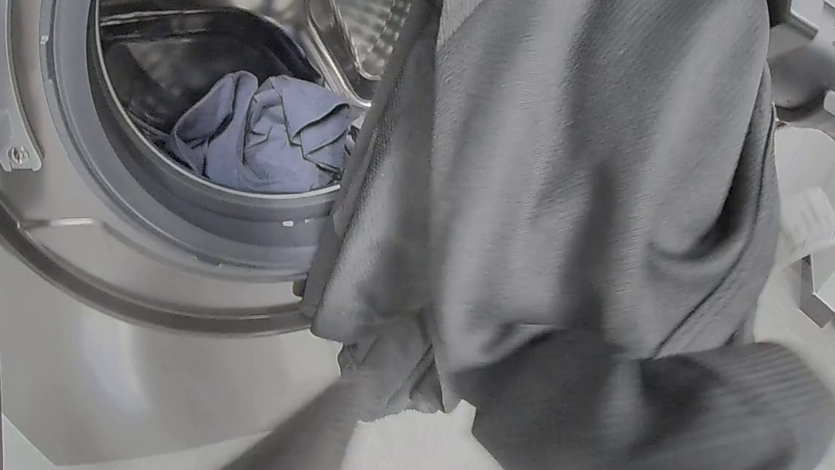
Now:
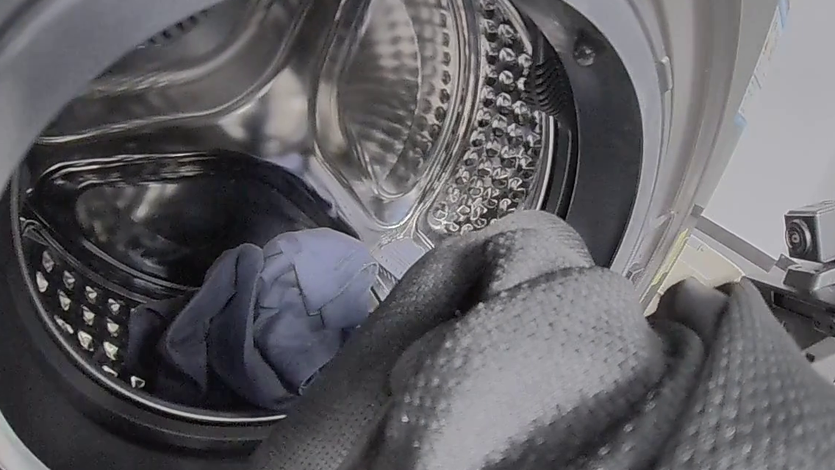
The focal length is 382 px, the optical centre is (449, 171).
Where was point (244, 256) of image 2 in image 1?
[242, 81]
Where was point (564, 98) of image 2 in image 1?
out of view
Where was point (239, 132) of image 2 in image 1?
out of view
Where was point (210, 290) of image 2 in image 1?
[215, 98]
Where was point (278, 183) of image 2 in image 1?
[274, 46]
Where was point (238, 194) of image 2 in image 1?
[240, 53]
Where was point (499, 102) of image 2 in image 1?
out of view
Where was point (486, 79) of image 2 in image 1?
out of view
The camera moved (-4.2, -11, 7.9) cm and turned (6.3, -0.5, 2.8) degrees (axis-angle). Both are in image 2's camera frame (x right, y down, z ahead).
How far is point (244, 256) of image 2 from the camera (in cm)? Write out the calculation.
In image 1: (242, 81)
Lens distortion: too large to triangulate
Depth by eye ≈ 27.8 cm
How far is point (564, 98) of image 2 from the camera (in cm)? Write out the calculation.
In image 1: out of view, so can't triangulate
Depth by eye ≈ 19.9 cm
